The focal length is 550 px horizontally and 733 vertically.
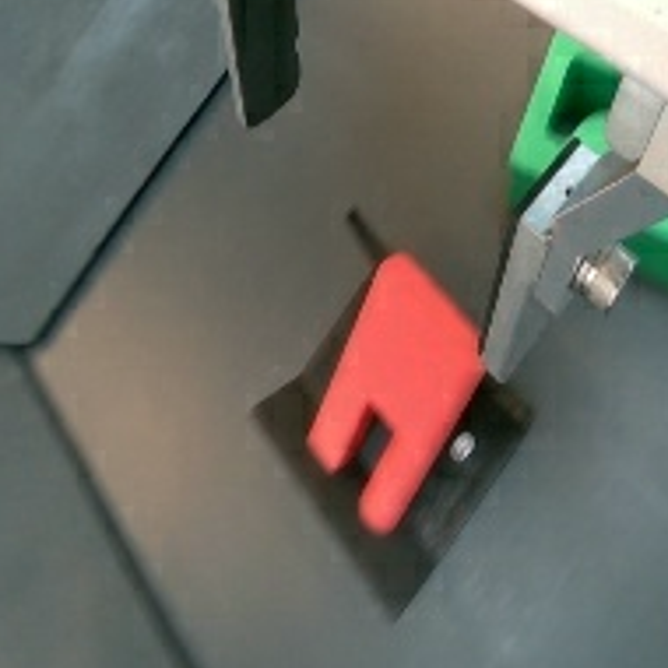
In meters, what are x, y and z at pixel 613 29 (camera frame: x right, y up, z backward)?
(0.039, 0.032, -0.075)

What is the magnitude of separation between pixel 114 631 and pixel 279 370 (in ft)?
0.514

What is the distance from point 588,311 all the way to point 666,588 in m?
0.117

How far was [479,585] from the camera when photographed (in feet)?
1.016

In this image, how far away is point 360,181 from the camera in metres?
0.369

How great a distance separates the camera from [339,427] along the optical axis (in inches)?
12.06

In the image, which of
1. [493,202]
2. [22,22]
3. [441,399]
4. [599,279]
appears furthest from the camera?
[22,22]

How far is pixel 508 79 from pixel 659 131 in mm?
287

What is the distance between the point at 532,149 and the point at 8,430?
37.3cm

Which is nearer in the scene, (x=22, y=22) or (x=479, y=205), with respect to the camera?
(x=479, y=205)

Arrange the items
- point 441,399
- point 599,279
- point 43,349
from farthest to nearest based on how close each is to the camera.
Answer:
point 43,349
point 441,399
point 599,279

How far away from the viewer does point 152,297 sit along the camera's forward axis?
1.318 ft

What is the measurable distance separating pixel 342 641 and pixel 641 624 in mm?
163

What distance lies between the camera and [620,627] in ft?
0.940

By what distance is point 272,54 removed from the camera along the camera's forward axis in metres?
0.151

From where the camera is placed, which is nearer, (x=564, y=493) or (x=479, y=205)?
(x=564, y=493)

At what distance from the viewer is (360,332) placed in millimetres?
282

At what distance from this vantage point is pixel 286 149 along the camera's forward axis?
0.389 metres

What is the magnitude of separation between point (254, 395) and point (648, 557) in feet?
0.788

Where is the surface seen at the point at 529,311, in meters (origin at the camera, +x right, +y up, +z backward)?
(0.045, 0.004, -0.124)

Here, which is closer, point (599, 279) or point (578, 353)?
point (599, 279)

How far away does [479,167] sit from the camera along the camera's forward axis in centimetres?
34.7

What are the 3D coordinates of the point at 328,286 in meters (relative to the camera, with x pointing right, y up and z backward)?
(-0.003, 0.024, -0.363)
